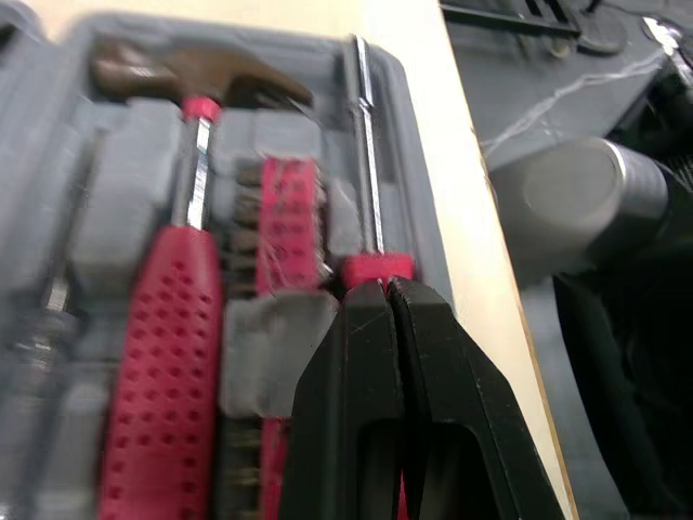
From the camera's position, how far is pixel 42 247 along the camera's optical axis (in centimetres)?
10.8

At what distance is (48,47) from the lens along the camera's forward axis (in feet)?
0.48

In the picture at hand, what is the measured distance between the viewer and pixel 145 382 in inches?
3.76

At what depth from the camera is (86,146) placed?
0.13 meters

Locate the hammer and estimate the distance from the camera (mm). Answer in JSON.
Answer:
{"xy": [174, 325], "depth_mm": 102}

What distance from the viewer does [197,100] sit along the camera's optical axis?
144mm

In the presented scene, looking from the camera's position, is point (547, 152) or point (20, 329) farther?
point (547, 152)

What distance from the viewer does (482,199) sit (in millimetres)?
168

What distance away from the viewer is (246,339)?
0.351 ft

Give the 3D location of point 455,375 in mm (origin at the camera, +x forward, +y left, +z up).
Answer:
(63, -16, -17)

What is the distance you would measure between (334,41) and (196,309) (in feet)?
0.40

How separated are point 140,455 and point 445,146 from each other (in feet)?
0.50

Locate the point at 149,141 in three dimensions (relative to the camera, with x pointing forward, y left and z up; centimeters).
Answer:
(13.3, 6.2, 3.6)

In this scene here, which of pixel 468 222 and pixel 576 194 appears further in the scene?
pixel 576 194

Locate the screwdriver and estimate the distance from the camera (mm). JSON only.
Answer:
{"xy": [367, 163], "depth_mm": 150}

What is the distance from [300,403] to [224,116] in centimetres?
11.4

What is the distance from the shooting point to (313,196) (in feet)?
0.43

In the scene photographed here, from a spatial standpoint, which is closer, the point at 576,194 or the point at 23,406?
the point at 23,406

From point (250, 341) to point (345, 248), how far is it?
3.9cm
